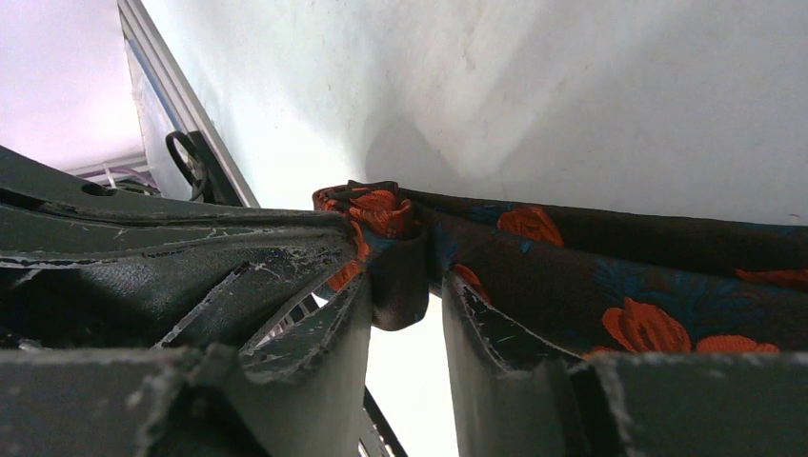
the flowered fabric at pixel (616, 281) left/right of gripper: right
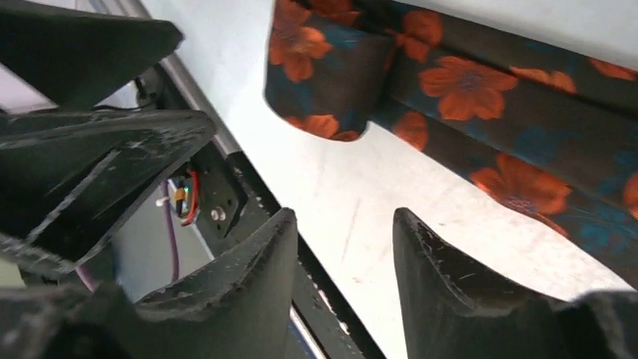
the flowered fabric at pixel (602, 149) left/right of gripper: right
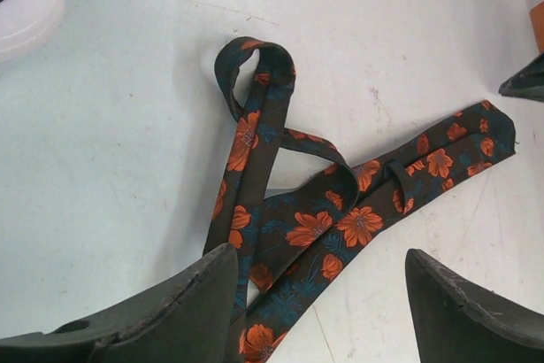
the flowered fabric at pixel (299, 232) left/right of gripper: left
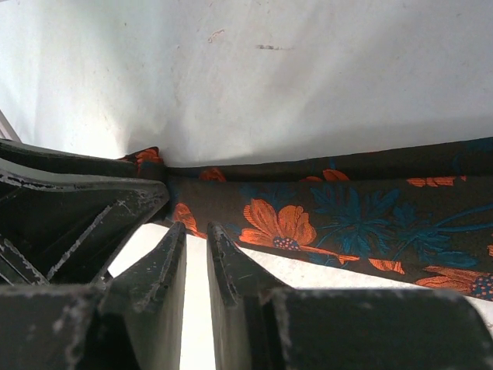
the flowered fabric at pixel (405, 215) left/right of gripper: right
